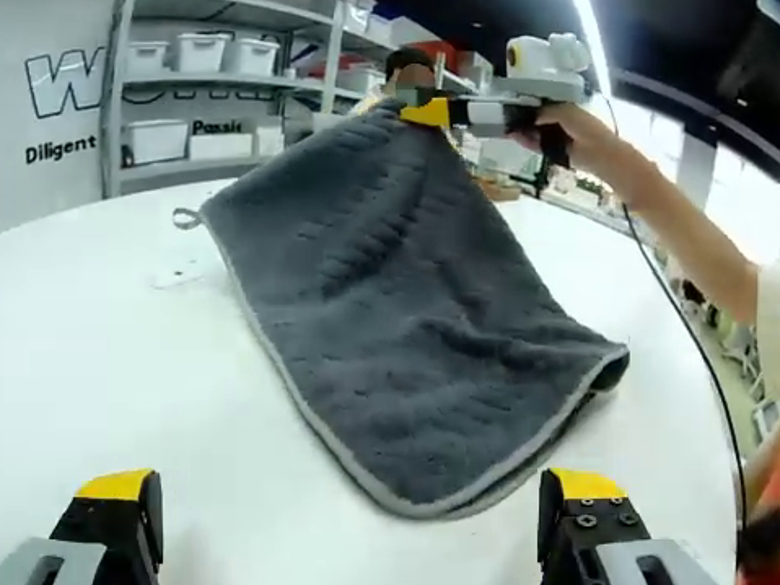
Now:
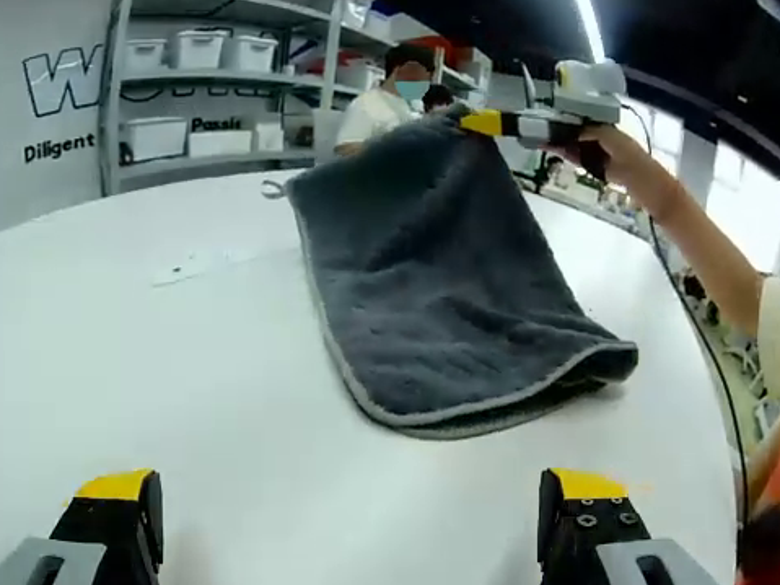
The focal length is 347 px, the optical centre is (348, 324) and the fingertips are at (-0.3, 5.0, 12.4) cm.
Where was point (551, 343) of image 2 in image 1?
[553, 365]
